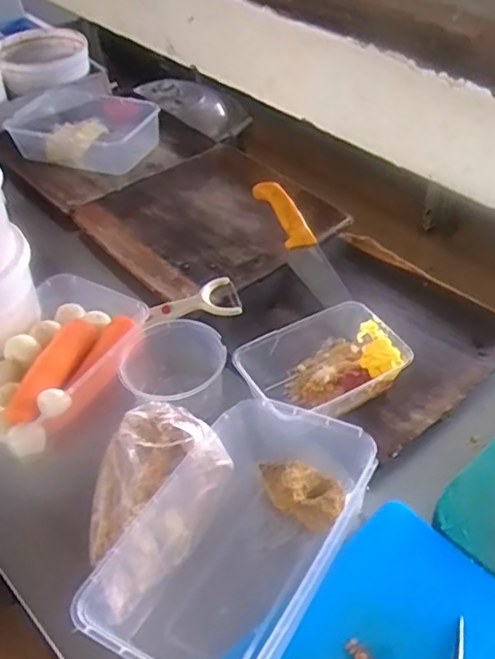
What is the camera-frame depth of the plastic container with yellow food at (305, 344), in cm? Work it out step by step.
Edge pixels: (254, 395), (395, 333)
Physical size across the line of sight ≈ 17.1 cm
Size in the image = √((395 − 254)² + (395 − 333)²) = 154 px
Focal length ≈ 620 px
Distance = focal length × physical size ÷ size in the image = 620 × 17.1 ÷ 154 = 68.8 cm
